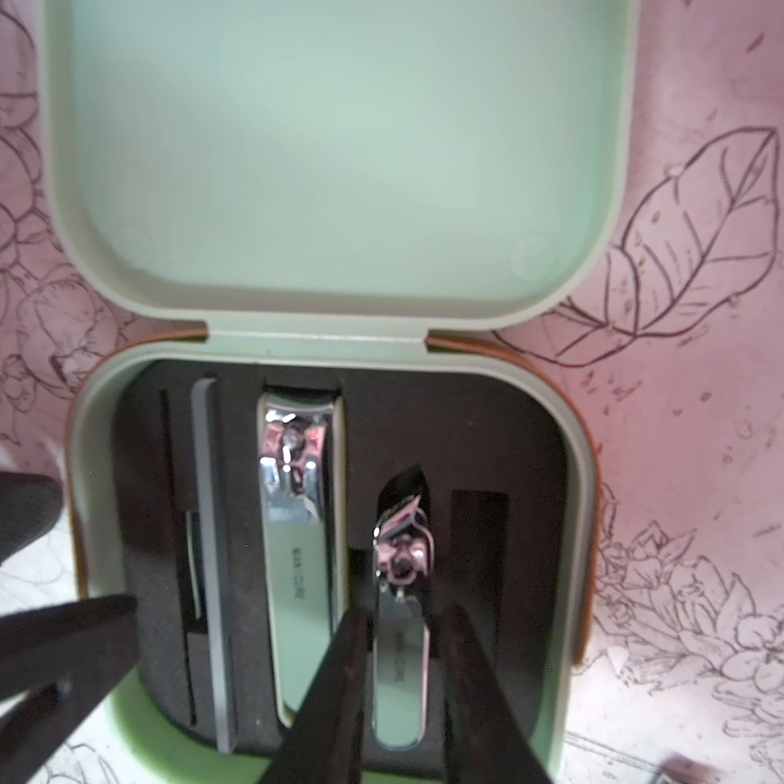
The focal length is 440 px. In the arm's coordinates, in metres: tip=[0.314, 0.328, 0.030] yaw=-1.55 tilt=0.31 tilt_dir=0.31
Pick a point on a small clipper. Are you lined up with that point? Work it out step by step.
Small clipper: pixel (400, 652)
Spot straight below the gripper: (407, 616)
Error right in the picture ≈ -0.001 m
Error up in the picture ≈ -0.010 m
Picture right, in the arm's axes = (cos(yaw), sin(yaw)) = (cos(-1.55), sin(-1.55)) = (0.021, -1.000)
Picture up, in the arm's axes = (-sin(yaw), cos(yaw)) = (1.000, 0.021)
Move = error right × picture right + error up × picture up = -0.001 × (0.021, -1.000) + (-0.010) × (1.000, 0.021) = (-0.010, 0.001) m
New position = tip + move = (0.314, 0.328) + (-0.010, 0.001) = (0.304, 0.329) m
Length of the move = √((-0.010)² + 0.001²) = 0.010 m
Lined up (within 0.02 m)? 0.010 < 0.02, so yes
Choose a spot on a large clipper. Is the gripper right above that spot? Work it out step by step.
Large clipper: pixel (298, 543)
Spot straight below the gripper: (407, 616)
Error right in the picture ≈ -0.024 m
Error up in the picture ≈ 0.016 m
Picture right, in the arm's axes = (cos(yaw), sin(yaw)) = (cos(-1.55), sin(-1.55)) = (0.021, -1.000)
Picture up, in the arm's axes = (-sin(yaw), cos(yaw)) = (1.000, 0.021)
Move = error right × picture right + error up × picture up = -0.024 × (0.021, -1.000) + 0.016 × (1.000, 0.021) = (0.015, 0.024) m
New position = tip + move = (0.314, 0.328) + (0.015, 0.024) = (0.329, 0.352) m
Length of the move = √(0.015² + 0.024²) = 0.028 m
Lined up (within 0.02 m)? 0.028 ≥ 0.02, so no
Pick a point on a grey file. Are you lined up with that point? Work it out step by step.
Grey file: pixel (212, 543)
Spot straight below the gripper: (407, 616)
Error right in the picture ≈ -0.044 m
Error up in the picture ≈ 0.015 m
Picture right, in the arm's axes = (cos(yaw), sin(yaw)) = (cos(-1.55), sin(-1.55)) = (0.021, -1.000)
Picture up, in the arm's axes = (-sin(yaw), cos(yaw)) = (1.000, 0.021)
Move = error right × picture right + error up × picture up = -0.044 × (0.021, -1.000) + 0.015 × (1.000, 0.021) = (0.014, 0.044) m
New position = tip + move = (0.314, 0.328) + (0.014, 0.044) = (0.328, 0.372) m
Length of the move = √(0.014² + 0.044²) = 0.046 m
Lined up (within 0.02 m)? 0.046 ≥ 0.02, so no
